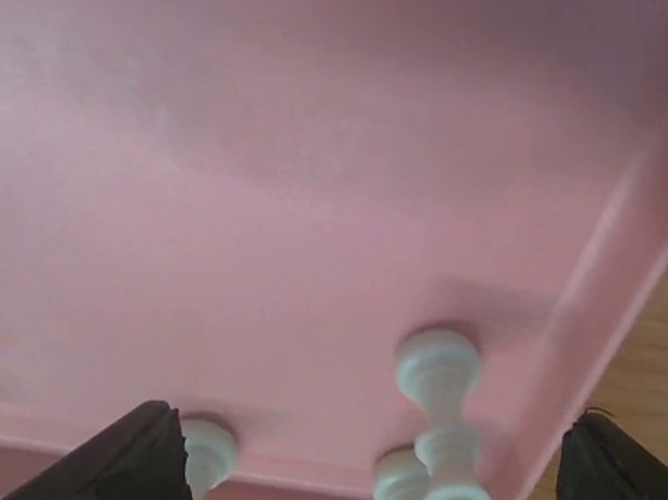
Q1. how far is the tray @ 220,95 away from the gripper tips
Reply in plain English.
A1. The tray lies roughly 6 cm from the fingertips.

Q2. how far r the fingers from the cream-white pawn @ 441,365
Reply in plain English.
A2. The gap between the jaw tips and the cream-white pawn @ 441,365 is about 5 cm.

